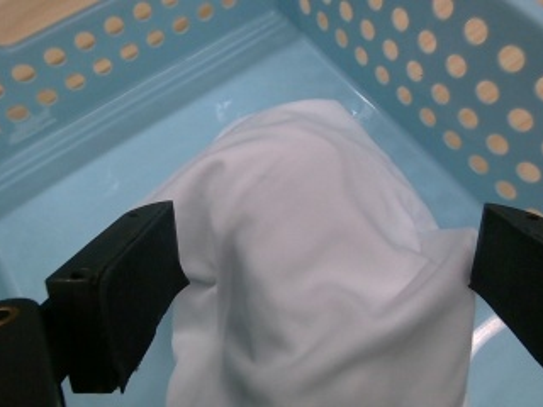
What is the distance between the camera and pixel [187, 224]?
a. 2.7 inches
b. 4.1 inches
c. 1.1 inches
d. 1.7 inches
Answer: b
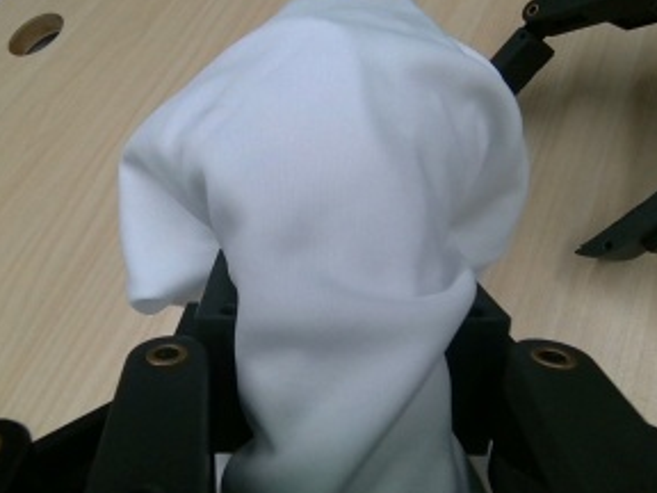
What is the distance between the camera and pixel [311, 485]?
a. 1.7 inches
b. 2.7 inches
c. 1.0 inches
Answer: b
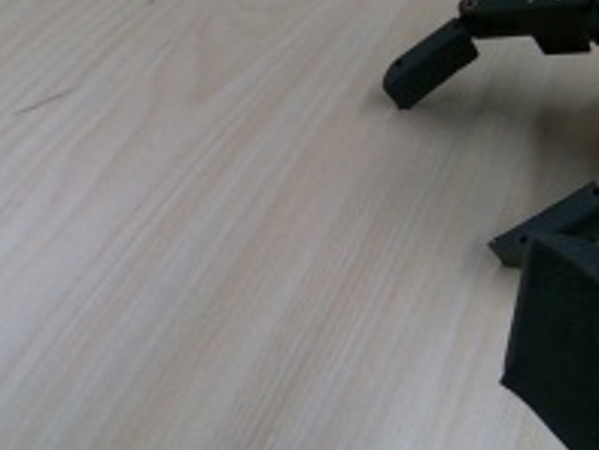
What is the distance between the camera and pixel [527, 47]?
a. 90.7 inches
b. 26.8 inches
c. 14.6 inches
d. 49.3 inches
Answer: c
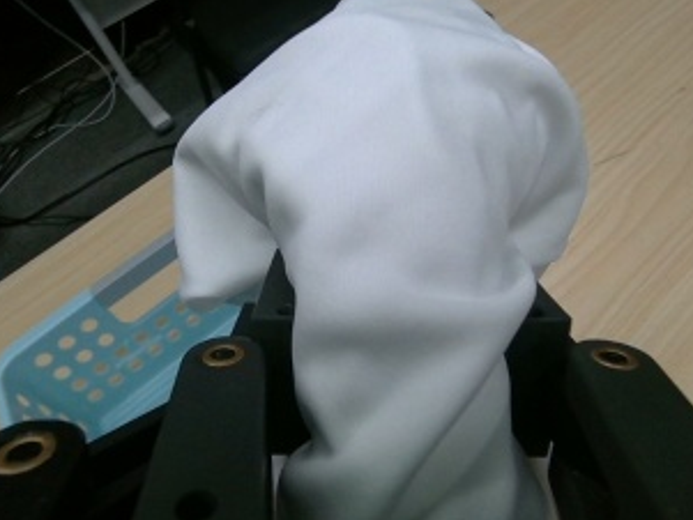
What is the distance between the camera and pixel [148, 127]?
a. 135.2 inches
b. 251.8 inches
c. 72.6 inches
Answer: c
